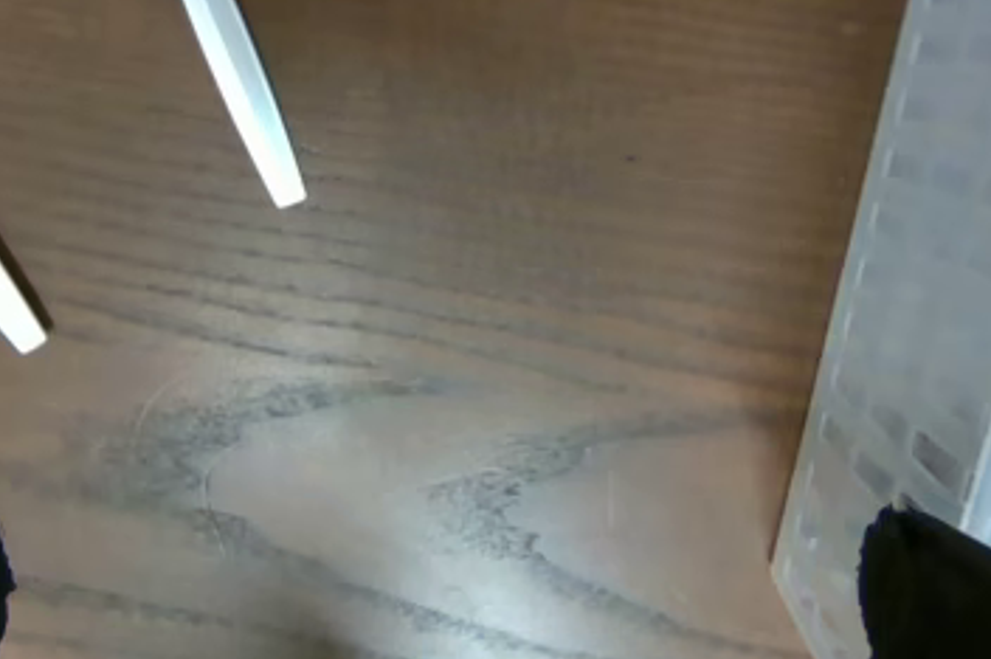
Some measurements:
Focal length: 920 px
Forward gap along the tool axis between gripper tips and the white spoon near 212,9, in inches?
5.8 inches in the pointing direction.
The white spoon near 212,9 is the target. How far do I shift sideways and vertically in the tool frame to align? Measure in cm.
The sideways and vertical offset from the gripper's axis to the white spoon near 212,9 is 4.9 centimeters to the left and 2.5 centimeters up.
